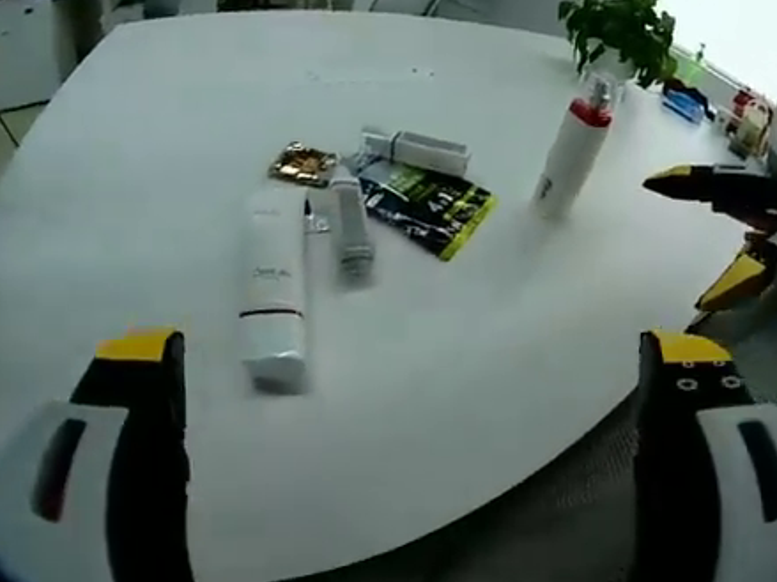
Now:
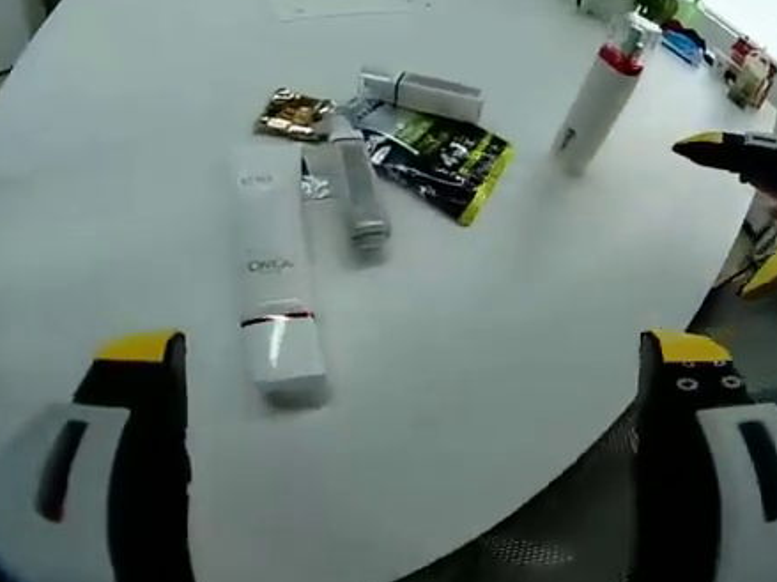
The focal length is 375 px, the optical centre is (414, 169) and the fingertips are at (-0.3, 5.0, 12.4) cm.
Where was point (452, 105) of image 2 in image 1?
[441, 160]
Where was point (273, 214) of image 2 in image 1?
[278, 242]
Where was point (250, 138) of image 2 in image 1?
[264, 181]
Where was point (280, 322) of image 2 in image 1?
[274, 316]
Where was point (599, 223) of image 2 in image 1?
[573, 262]
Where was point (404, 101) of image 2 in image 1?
[399, 157]
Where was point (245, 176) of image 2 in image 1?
[257, 209]
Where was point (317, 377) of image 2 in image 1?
[304, 362]
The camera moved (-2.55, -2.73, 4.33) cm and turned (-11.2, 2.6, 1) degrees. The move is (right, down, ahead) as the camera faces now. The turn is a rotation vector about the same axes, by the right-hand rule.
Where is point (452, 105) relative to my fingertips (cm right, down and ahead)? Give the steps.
Same point in image 1: (441, 160)
Lens distortion: small
Without the rotation = (441, 160) rotated by (11.2, -2.6, -1) degrees = (424, 85)
Disparity in x = 424 - 452 = -28 px
Pixels from centre = 424 - 414 = 10 px
Depth = (focal length * move right - pixels from centre * move ahead) / disparity = (375 * (-2.55) - 10 * 4.33) / (-28) = (-956.25 - 43.3) / (-28) = -999.55 / (-28) = 35.7 cm
Right of the camera = (x - centre x) * depth / focal length = (452 - 414) * 35.7 / 375 = 3.6 cm
Down from the camera = (y - centre y) * depth / focal length = (105 - 169) * 35.7 / 375 = -6.1 cm
Offset = (right, down, depth) - fingertips = (3.6, -6.1, 35.7) - (-0.3, 5.0, 12.4) = (3.9, -11.1, 23.3) cm
Between the fingers? no
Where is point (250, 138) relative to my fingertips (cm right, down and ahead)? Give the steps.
Same point in image 1: (264, 181)
Lens distortion: too large to triangulate
Depth by eye ~ 30.1 cm
Right of the camera ~ -14.2 cm
Down from the camera ~ -2.7 cm
Offset = (right, down, depth) - fingertips = (-14.2, -2.7, 30.1) - (-0.3, 5.0, 12.4) = (-13.9, -7.7, 17.7) cm
Between the fingers? no
